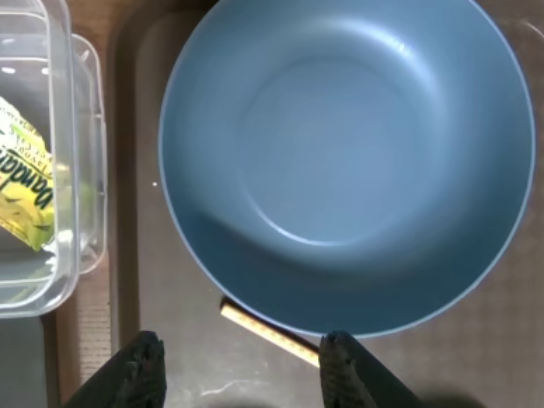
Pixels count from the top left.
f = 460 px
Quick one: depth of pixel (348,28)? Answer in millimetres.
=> 272 millimetres.
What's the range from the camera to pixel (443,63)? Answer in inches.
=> 10.8 inches or so.
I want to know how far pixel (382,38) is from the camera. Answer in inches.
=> Around 10.8 inches.
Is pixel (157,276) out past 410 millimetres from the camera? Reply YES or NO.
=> NO
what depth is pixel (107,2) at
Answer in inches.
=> About 10.4 inches from the camera.
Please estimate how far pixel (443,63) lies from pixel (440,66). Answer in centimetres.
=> Somewhere around 0.2 centimetres.
